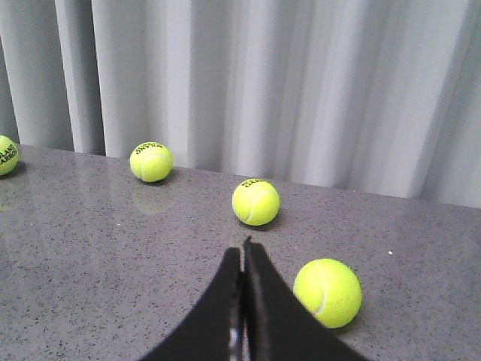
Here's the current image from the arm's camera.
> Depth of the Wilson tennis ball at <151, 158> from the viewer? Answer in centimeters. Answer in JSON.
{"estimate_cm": 59.0}
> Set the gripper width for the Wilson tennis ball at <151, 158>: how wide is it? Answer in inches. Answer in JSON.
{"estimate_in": 2.6}
